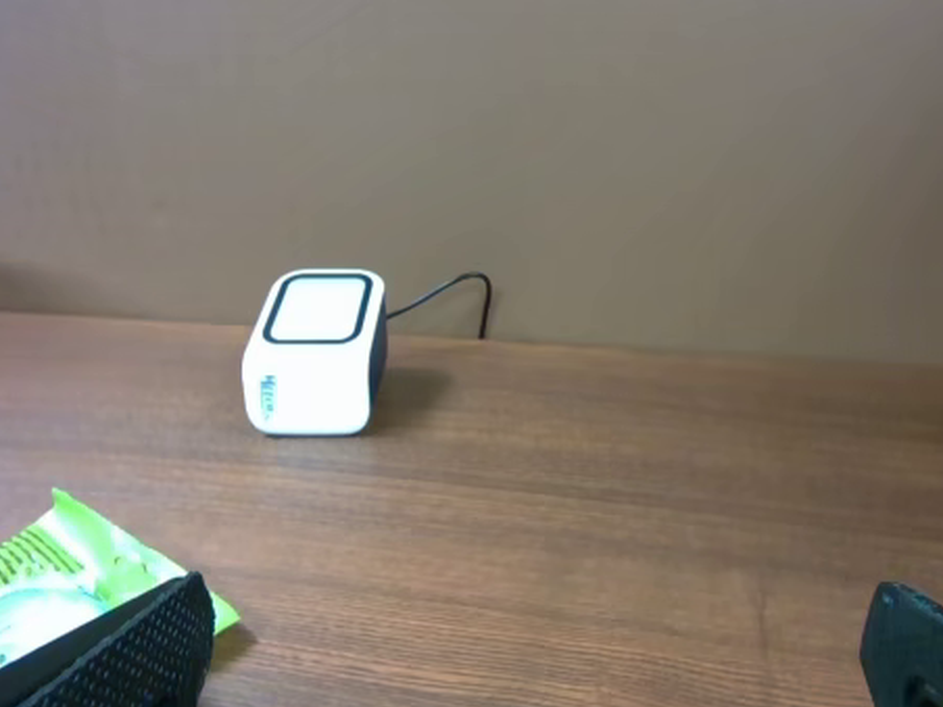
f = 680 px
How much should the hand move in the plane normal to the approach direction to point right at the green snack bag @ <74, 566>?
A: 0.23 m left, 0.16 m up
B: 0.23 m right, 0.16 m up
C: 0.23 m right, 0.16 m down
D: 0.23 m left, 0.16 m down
D: 0.23 m left, 0.16 m down
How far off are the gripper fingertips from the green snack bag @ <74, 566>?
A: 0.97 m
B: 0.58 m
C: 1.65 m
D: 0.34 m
D: 0.34 m
